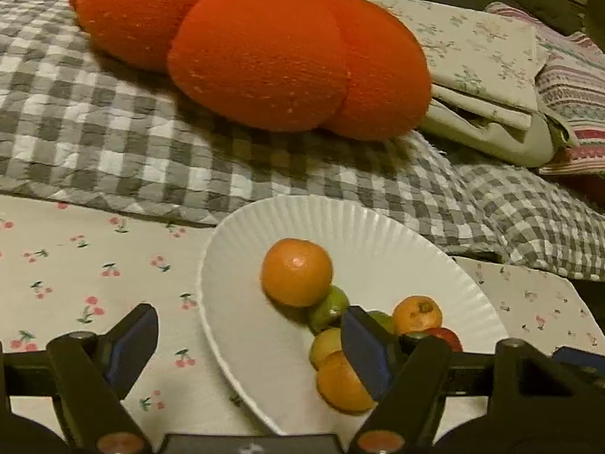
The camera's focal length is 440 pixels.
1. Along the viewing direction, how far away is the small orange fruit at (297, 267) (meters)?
approx. 0.243 meters
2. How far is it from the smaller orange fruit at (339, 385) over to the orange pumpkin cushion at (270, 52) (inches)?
approx. 8.2 inches
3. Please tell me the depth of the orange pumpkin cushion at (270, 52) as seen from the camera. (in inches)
approx. 11.0 inches
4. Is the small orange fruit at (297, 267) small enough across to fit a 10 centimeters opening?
yes
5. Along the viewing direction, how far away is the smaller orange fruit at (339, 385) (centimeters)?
approx. 20.1 centimeters
